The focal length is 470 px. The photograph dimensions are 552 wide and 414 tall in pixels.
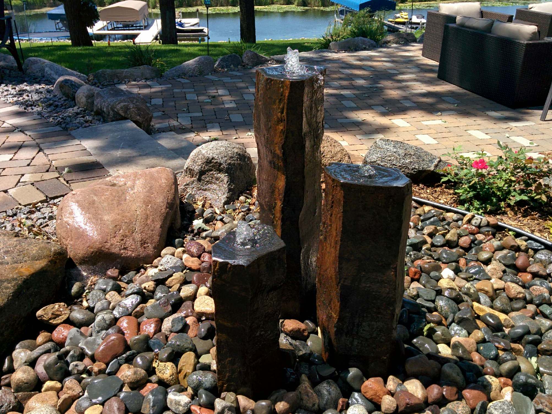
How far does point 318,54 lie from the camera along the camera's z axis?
10368mm

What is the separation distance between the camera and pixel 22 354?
97.6 inches

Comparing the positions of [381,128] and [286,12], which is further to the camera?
[286,12]

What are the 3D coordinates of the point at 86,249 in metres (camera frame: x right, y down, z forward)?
(-1.24, 0.28, 3.08)

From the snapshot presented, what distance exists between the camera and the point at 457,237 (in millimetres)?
3593

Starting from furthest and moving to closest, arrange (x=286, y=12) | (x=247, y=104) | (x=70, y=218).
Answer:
(x=286, y=12)
(x=247, y=104)
(x=70, y=218)

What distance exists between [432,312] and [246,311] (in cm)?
136

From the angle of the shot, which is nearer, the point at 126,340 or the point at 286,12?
the point at 126,340

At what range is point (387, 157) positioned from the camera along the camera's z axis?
168 inches

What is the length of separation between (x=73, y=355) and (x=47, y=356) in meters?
0.13

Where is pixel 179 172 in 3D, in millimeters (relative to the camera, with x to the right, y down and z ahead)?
(-910, -325, 4449)

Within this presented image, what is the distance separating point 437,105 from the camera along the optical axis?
7025 mm

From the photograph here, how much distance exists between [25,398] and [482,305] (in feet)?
8.38

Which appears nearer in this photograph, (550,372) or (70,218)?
(550,372)

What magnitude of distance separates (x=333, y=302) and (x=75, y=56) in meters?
9.71

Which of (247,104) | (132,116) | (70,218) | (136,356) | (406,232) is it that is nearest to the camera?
(406,232)

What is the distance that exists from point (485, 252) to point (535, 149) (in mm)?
2645

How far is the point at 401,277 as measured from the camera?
7.08ft

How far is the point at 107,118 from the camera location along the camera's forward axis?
5.78m

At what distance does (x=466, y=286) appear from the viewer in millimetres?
2979

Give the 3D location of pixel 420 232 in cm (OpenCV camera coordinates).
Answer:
(114, 20, 371)

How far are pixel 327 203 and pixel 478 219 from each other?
2.15m

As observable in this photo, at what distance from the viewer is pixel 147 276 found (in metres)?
3.08
